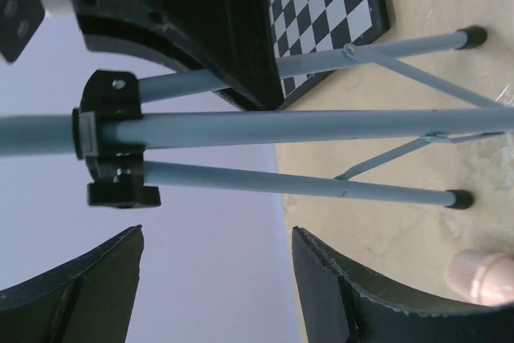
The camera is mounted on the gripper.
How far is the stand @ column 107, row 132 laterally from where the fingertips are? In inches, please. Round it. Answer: left: 2
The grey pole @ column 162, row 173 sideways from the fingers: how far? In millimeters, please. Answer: left: 30
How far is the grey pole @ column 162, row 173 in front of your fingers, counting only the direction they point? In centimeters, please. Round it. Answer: 4
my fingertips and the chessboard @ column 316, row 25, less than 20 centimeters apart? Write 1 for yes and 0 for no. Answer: 0
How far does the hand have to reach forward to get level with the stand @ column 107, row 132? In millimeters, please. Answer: 24
